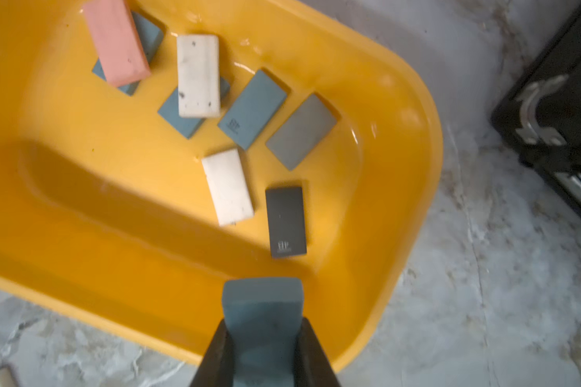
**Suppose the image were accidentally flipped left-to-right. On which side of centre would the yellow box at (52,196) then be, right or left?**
Right

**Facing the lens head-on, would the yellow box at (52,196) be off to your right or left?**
Right

